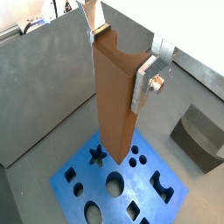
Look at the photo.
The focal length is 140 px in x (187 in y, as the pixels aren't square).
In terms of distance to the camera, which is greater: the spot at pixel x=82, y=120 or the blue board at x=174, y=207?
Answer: The spot at pixel x=82, y=120, I'd say.
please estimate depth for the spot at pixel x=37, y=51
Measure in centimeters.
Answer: Somewhere near 38.2 centimeters.
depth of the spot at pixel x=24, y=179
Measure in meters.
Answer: That's 0.358 meters.
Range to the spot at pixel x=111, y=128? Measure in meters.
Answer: Roughly 0.180 meters from the viewpoint.
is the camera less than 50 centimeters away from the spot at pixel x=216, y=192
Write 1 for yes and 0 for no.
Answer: 1
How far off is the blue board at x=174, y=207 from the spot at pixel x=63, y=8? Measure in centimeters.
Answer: Roughly 68.2 centimeters in a straight line.
